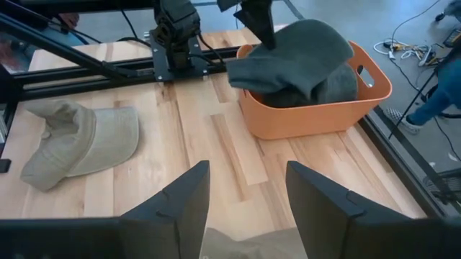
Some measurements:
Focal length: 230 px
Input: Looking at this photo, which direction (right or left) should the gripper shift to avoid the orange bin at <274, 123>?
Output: left
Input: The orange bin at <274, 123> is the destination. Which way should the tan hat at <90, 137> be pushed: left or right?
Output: right
